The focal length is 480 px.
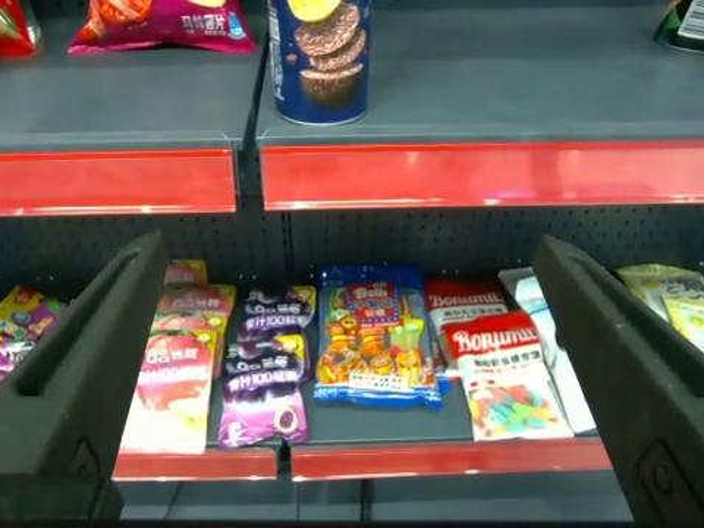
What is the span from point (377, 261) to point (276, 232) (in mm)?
168

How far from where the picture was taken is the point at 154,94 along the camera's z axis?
1.154 feet

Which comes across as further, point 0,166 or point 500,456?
point 500,456

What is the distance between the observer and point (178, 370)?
61.1 centimetres

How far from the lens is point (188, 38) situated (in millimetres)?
420

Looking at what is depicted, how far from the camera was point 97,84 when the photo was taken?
1.207ft

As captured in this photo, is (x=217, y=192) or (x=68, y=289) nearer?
(x=217, y=192)

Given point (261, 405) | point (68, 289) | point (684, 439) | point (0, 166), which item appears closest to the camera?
point (684, 439)

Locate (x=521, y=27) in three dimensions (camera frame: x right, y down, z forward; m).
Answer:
(0.171, -0.240, 0.503)

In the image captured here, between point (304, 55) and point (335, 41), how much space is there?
20mm

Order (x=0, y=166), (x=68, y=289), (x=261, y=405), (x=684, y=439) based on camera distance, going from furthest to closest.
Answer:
(x=68, y=289) → (x=261, y=405) → (x=0, y=166) → (x=684, y=439)

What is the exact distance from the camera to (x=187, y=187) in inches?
11.74

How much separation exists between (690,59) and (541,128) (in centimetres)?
23.1

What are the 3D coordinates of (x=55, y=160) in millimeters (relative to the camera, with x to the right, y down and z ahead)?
(-188, -65, 292)

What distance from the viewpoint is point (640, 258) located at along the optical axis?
829 millimetres

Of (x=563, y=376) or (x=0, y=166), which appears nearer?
(x=0, y=166)

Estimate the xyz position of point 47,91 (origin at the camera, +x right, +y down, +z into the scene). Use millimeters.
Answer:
(-235, -133, 357)

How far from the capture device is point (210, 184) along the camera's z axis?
29.8 cm

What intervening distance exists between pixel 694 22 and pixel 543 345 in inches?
15.61

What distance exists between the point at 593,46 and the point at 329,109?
0.965ft

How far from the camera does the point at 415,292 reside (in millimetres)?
730

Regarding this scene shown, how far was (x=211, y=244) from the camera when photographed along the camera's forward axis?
72.9cm

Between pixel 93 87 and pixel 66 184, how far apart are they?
111mm
